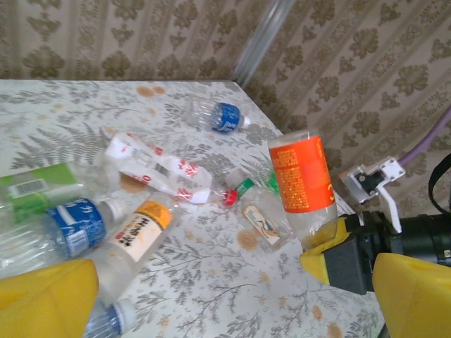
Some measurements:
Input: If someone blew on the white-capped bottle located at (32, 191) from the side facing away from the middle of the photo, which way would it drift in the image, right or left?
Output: right
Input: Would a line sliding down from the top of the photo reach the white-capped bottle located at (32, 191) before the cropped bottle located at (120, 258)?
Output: yes
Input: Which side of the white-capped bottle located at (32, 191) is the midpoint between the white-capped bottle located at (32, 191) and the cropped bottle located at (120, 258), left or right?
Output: right
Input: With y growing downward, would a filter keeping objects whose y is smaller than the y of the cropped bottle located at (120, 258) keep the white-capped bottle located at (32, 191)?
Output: yes
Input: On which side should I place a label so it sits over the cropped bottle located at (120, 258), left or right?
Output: left
